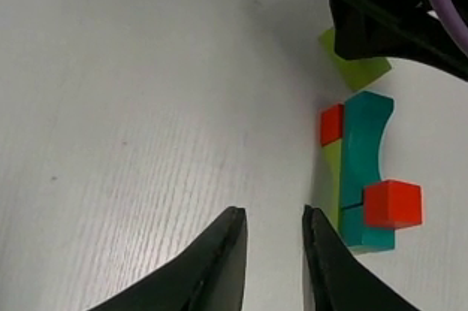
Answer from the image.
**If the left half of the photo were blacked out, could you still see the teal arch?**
yes

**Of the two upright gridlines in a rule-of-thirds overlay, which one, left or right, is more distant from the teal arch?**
left

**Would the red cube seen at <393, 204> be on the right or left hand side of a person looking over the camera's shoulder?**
right

